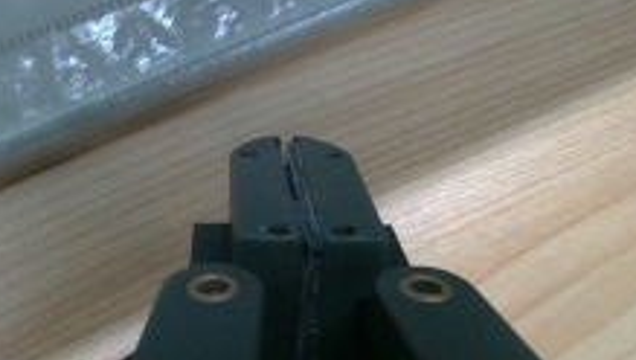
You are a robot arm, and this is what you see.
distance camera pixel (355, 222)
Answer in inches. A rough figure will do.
3

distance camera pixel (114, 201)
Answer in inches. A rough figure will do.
5

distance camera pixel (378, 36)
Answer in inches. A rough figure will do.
6

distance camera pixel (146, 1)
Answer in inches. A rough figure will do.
6

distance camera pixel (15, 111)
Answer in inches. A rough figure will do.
5

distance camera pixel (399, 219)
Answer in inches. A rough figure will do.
6

